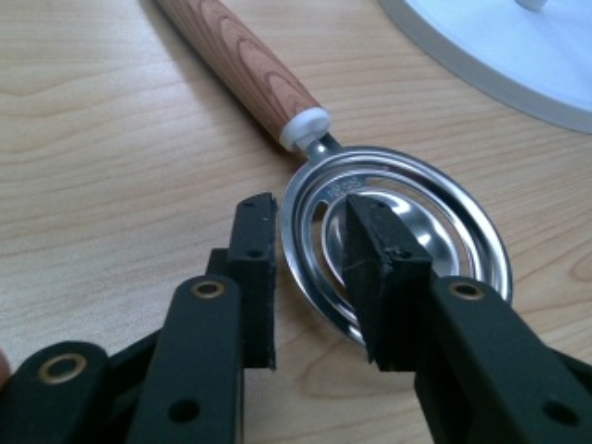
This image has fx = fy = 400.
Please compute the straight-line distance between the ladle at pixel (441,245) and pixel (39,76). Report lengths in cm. 15.0 cm
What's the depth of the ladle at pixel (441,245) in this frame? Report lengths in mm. 138 mm
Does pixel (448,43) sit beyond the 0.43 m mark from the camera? No
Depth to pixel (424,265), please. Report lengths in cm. 7.6 cm
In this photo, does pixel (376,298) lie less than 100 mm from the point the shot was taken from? Yes
